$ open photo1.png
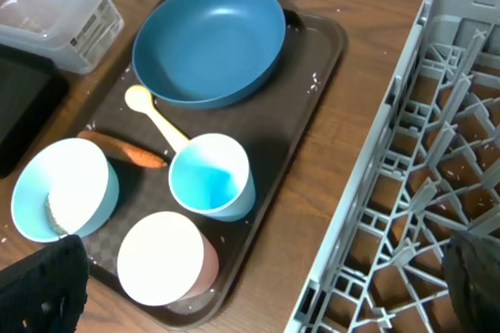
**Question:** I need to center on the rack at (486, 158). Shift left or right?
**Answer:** right

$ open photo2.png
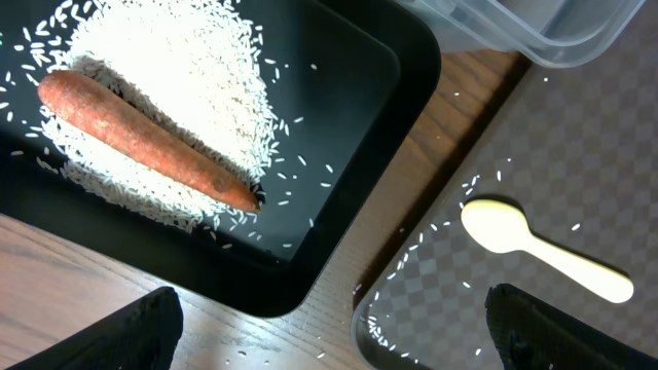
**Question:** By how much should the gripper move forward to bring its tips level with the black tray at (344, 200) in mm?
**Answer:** 113

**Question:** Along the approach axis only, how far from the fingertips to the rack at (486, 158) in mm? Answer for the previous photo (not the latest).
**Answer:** 250

